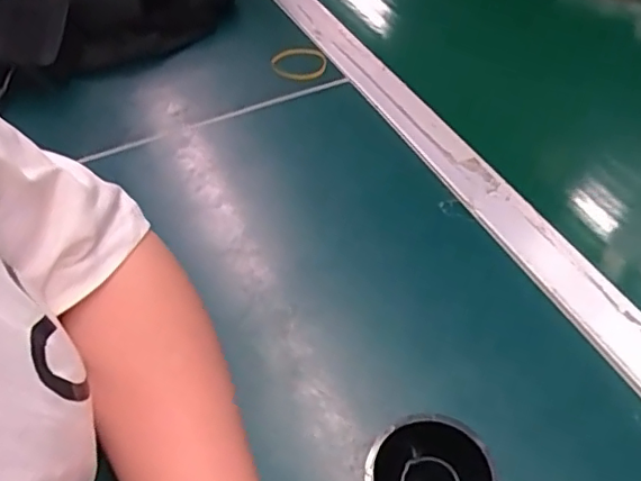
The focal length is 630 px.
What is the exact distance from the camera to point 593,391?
371 mm

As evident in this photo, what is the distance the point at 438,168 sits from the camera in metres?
0.50

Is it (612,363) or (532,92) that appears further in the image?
(532,92)

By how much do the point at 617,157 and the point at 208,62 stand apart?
816 millimetres

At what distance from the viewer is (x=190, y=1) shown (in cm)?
67.1

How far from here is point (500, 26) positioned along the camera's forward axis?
3.670ft

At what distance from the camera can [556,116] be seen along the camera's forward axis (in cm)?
119.5

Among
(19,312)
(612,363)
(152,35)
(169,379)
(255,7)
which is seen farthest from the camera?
(255,7)

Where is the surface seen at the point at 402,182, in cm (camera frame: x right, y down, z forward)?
(7.1, -5.0, 55.1)

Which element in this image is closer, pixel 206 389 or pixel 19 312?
pixel 19 312

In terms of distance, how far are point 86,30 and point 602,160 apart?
36.68 inches

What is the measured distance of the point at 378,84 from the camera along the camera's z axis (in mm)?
601

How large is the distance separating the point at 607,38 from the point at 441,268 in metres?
0.65

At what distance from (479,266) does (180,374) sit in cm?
24.2

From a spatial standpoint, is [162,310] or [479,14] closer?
[162,310]

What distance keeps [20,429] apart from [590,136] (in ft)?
3.73

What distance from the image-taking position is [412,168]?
534mm

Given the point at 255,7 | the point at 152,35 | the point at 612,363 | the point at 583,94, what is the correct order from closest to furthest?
1. the point at 612,363
2. the point at 152,35
3. the point at 255,7
4. the point at 583,94

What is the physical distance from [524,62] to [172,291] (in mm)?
982

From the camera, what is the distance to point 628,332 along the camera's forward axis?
0.39 m

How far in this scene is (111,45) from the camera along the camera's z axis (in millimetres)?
629

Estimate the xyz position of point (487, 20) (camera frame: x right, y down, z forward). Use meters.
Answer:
(0.300, -0.395, 1.135)

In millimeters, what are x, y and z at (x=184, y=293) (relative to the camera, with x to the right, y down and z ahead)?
(-76, 30, 355)
